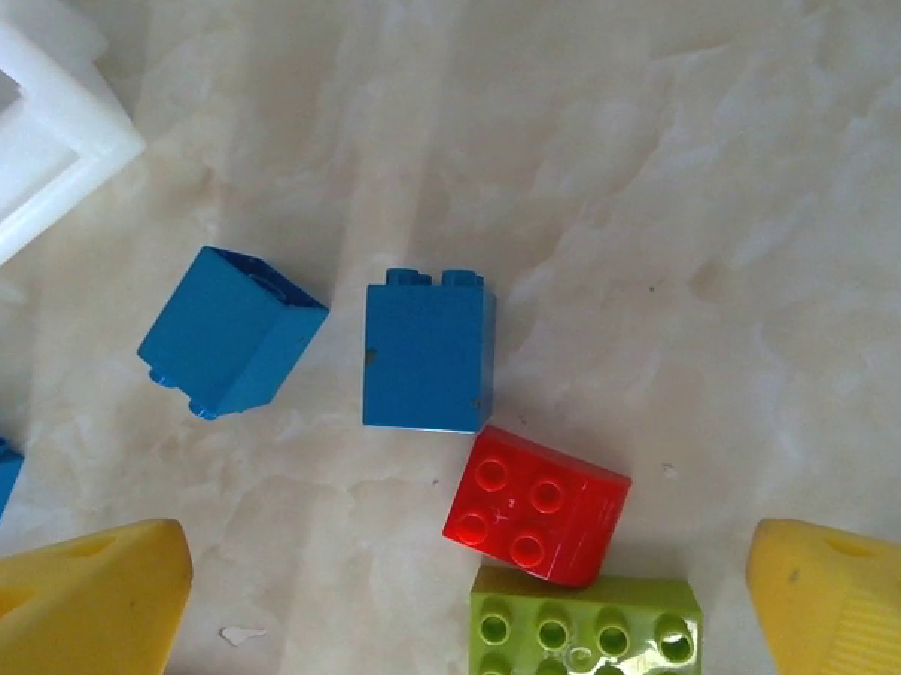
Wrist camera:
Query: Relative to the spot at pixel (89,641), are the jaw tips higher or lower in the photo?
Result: Higher.
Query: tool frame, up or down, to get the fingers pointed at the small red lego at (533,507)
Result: Down.
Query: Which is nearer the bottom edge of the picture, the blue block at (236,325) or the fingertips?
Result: The fingertips.
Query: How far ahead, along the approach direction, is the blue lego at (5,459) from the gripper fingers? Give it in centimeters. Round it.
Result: About 10 centimeters.
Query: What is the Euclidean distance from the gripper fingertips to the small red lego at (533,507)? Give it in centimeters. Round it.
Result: About 7 centimeters.
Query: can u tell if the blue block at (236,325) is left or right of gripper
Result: Left.
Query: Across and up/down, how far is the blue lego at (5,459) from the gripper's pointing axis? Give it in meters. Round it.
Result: Left 0.16 meters, down 0.06 meters.
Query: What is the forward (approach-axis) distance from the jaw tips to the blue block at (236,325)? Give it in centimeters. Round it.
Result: About 8 centimeters.
